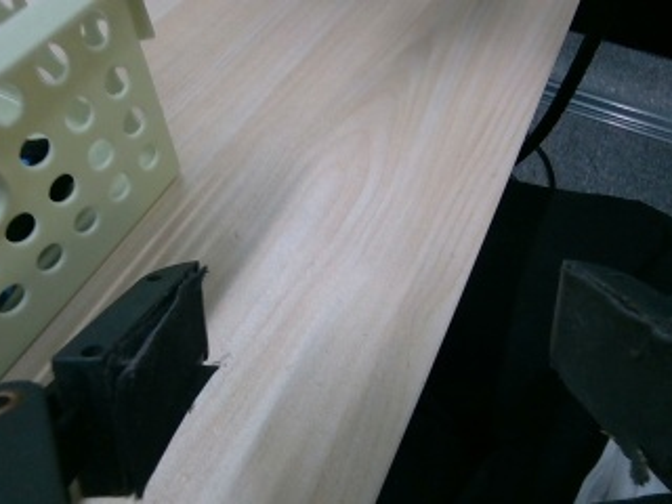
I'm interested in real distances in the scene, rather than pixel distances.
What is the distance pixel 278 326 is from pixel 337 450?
41mm

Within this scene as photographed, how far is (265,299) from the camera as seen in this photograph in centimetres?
15.1

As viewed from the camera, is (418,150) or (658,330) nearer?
(658,330)

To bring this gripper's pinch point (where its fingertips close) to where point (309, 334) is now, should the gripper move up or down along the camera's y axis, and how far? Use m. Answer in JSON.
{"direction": "down", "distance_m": 0.019}

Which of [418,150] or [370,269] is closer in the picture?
[370,269]

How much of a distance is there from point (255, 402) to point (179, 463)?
0.083 ft

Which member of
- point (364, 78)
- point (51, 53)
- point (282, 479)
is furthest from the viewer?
point (364, 78)

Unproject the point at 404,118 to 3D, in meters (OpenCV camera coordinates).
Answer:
(0.030, -0.058, 0.198)

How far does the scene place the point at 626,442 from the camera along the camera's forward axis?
2.87 inches

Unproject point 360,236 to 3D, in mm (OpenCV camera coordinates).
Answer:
(9, -6, 165)

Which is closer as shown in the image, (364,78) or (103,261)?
(103,261)

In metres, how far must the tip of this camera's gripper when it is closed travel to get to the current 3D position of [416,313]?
0.041

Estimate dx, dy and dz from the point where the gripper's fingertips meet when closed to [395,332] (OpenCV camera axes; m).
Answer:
(0.007, 0.018, 0.033)

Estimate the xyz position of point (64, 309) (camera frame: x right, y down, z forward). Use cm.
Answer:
(-8.8, 1.9, 14.8)

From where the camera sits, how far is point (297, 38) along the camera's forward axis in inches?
8.94

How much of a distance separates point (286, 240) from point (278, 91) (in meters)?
0.081

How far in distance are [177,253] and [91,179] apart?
38 mm

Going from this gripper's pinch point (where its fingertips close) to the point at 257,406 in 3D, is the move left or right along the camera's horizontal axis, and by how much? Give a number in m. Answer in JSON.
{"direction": "left", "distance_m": 0.035}

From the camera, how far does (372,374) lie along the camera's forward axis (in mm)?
139

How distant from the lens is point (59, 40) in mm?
103

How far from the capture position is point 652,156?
0.959 metres

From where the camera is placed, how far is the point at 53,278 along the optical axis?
0.451ft

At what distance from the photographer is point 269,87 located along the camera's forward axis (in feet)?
0.679

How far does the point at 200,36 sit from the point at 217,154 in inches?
3.19

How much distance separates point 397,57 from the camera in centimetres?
22.1

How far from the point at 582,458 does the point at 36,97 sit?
25.4 cm

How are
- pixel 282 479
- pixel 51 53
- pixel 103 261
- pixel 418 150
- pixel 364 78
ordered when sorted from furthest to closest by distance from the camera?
pixel 364 78, pixel 418 150, pixel 103 261, pixel 282 479, pixel 51 53
